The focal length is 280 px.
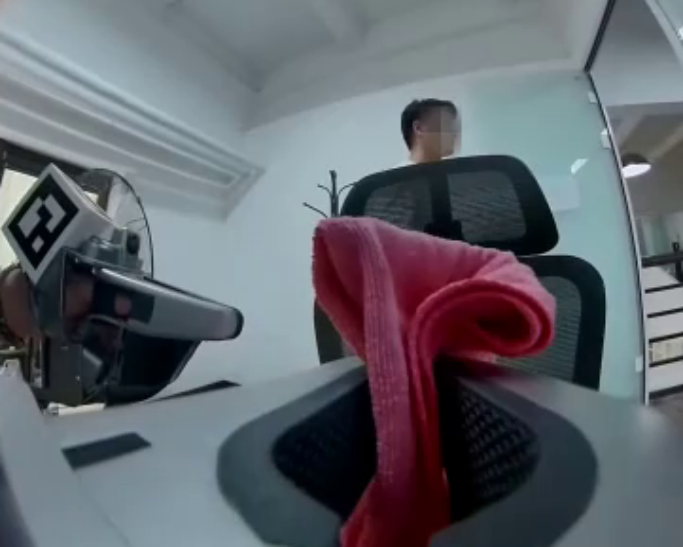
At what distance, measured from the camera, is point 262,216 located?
2511 mm

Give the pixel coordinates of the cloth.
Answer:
(420, 311)

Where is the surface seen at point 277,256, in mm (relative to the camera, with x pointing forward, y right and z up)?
(2408, -530, 133)

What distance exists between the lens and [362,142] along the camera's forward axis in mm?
2038

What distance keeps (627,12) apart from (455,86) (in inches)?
49.33

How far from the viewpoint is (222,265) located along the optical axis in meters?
2.782

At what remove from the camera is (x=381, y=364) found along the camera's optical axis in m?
0.089

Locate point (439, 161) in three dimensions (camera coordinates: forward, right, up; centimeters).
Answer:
(43.9, 16.3, 18.9)

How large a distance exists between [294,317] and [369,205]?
1.942 metres

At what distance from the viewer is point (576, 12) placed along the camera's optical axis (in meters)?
0.940

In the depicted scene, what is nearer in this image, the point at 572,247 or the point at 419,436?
the point at 419,436

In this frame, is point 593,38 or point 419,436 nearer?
point 419,436

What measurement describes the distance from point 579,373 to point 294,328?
2107 millimetres

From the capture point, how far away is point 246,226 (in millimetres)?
2606

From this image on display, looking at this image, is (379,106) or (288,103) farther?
(288,103)

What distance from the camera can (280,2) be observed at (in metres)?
1.867

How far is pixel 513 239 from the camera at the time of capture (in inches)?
15.31

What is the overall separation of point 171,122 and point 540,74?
2662 millimetres
